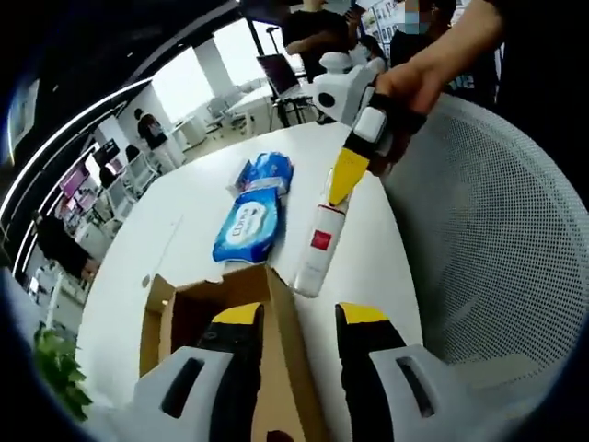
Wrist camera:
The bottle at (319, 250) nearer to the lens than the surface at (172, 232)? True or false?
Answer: True
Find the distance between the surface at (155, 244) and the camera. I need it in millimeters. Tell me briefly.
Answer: The surface at (155, 244) appears at a camera distance of 479 mm.
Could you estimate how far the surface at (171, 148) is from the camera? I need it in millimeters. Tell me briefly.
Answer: Relative to the camera, the surface at (171, 148) sits at a depth of 2976 mm.
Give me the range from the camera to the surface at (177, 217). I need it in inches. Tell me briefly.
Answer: The z-distance from the camera to the surface at (177, 217) is 21.2 in.
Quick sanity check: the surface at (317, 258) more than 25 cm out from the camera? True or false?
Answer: False
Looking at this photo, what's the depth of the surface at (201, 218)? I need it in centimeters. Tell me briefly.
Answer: Along the camera's viewing axis, the surface at (201, 218) is 48.8 cm out.
